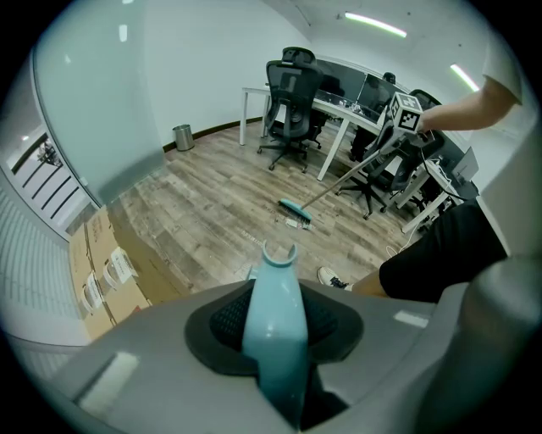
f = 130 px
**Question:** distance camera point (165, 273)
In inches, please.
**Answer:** Roughly 18.6 inches

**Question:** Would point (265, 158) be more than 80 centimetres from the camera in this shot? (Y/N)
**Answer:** Y

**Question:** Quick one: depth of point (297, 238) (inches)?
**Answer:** Roughly 34.4 inches

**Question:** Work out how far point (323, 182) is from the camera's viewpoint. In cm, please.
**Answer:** Roughly 136.3 centimetres

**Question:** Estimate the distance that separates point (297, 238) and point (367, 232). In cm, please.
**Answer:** Roughly 73.5 centimetres

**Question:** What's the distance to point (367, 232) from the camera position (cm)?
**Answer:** Roughly 101.4 centimetres

